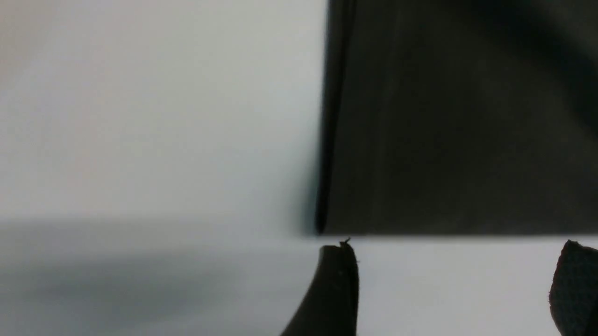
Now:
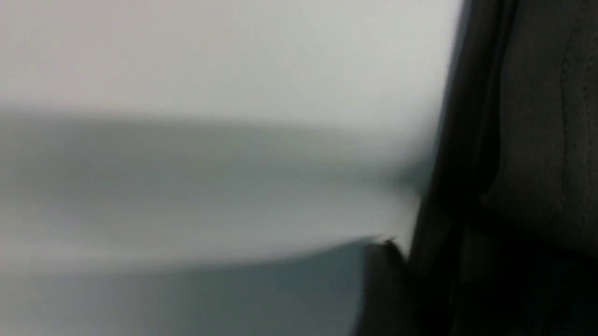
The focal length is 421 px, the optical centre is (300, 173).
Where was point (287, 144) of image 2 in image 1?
[236, 115]
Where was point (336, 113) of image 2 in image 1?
[261, 97]
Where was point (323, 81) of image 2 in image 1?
[253, 81]
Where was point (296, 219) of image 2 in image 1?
[246, 156]
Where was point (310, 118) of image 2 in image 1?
[248, 101]
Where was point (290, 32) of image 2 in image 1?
[233, 57]
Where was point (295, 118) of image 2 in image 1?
[240, 101]
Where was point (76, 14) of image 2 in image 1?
[123, 53]
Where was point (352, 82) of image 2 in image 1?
[268, 81]
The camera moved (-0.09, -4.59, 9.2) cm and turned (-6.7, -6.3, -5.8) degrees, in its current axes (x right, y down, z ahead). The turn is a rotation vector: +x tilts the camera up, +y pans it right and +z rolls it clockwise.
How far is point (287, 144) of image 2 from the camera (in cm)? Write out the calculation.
Match in image 1: (236, 115)
Lens distortion: small
With the camera's turn undone = (236, 115) rotated by (6.7, 6.3, 5.8) degrees = (291, 61)
Disparity in y = 61 - 144 = -83 px
Pixels from centre = 61 - 173 = -112 px
Depth = (focal length · move down - pixels from centre · move ahead) / disparity = (421 · (-4.59) - (-112) · 9.2) / (-83) = (-1932.39 - (-1030.4)) / (-83) = -901.99 / (-83) = 10.9 cm
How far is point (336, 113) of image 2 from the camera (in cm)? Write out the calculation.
Match in image 1: (261, 97)
Lens distortion: small
With the camera's turn undone = (261, 97) rotated by (6.7, 6.3, 5.8) degrees = (318, 44)
Disparity in y = 44 - 113 = -69 px
Pixels from centre = 44 - 173 = -129 px
Depth = (focal length · move down - pixels from centre · move ahead) / disparity = (421 · (-4.59) - (-129) · 9.2) / (-69) = (-1932.39 - (-1186.8)) / (-69) = -745.59 / (-69) = 10.8 cm
